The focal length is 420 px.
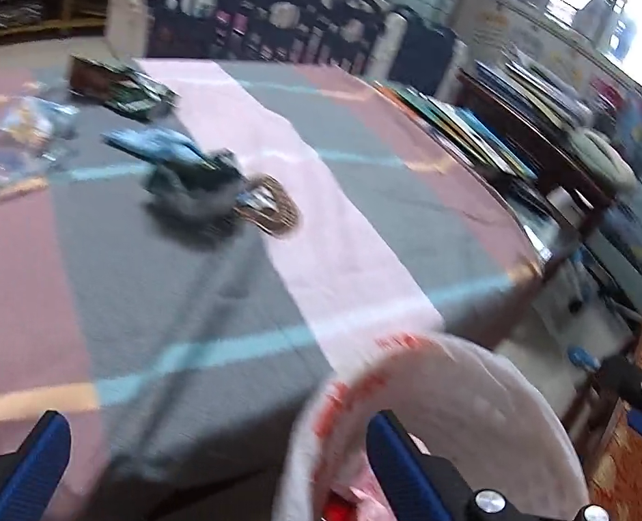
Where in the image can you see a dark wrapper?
[117,82]

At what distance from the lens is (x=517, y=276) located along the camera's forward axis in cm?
47.0

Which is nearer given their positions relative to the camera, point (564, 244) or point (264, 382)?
point (264, 382)

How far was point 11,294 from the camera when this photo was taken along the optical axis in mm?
209

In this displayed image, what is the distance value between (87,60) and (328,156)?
29.9 centimetres

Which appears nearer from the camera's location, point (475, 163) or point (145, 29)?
point (475, 163)

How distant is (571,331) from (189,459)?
1635mm

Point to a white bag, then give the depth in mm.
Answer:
[438,355], 314 mm

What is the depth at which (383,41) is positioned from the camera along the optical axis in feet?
6.230

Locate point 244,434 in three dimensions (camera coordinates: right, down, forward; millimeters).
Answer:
(-41, 98, 220)

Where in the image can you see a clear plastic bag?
(28, 130)

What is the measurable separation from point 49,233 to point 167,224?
3.60 inches

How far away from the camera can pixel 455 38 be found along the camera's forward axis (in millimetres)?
2139

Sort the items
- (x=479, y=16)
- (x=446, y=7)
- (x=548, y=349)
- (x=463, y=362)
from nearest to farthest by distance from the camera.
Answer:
1. (x=463, y=362)
2. (x=548, y=349)
3. (x=446, y=7)
4. (x=479, y=16)

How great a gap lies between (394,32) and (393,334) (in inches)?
79.31

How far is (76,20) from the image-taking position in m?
1.705

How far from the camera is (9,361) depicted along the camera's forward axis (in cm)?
18.0

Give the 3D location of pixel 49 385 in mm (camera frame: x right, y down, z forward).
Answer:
(-143, 66, 183)

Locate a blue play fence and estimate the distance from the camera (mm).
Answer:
(275, 16), 1518 mm

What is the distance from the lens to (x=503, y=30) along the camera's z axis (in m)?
3.115

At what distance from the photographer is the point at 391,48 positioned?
1954 mm

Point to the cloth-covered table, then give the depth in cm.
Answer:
[28, 309], 20.8 cm
